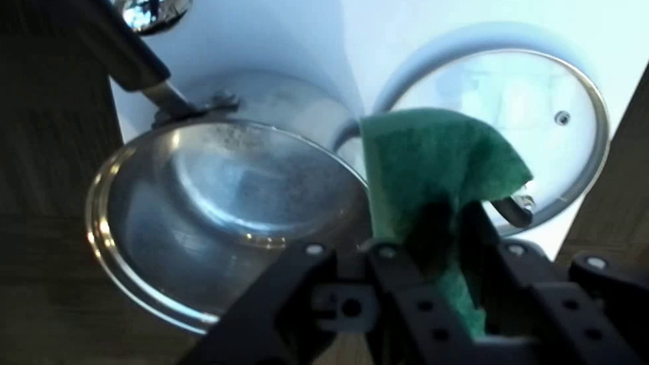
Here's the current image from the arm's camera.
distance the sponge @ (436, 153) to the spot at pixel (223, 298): 9.5 inches
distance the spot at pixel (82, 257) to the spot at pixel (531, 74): 50.7 inches
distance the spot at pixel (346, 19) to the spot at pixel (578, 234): 44.8 inches
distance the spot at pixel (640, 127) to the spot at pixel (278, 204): 37.8 inches
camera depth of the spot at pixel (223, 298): 13.6 inches
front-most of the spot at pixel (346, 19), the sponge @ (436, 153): the sponge @ (436, 153)
